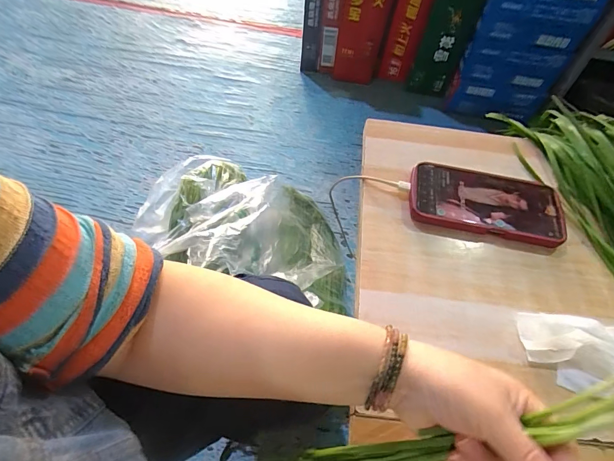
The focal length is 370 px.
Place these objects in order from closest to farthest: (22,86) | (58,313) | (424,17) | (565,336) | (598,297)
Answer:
1. (58,313)
2. (565,336)
3. (598,297)
4. (424,17)
5. (22,86)

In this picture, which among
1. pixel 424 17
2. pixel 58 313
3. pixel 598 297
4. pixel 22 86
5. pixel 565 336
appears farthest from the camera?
pixel 22 86

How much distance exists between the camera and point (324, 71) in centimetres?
120.0

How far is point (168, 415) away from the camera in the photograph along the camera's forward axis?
0.381 metres

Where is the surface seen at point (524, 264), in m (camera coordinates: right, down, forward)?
(0.224, 0.035, 0.377)

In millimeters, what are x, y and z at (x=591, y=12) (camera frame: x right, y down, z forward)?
(663, -509, 854)

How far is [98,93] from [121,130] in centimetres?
18.8

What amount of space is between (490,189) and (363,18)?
784mm

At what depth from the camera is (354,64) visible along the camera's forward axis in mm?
1157

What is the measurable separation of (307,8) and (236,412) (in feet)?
3.346

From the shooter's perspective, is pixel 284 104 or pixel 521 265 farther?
pixel 284 104

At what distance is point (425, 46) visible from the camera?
1.048 m

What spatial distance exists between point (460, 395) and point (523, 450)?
1.59 inches

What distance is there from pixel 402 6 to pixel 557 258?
0.844m

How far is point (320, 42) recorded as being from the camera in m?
1.097

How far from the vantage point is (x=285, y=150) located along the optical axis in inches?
41.80

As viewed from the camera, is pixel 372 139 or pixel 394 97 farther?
pixel 394 97

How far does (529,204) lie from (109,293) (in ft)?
1.338

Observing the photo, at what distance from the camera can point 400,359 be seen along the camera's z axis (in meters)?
0.244

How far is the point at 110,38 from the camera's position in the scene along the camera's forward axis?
1241 millimetres

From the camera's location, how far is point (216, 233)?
0.687 meters

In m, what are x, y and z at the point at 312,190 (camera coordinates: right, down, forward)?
(0.015, -0.111, 1.003)
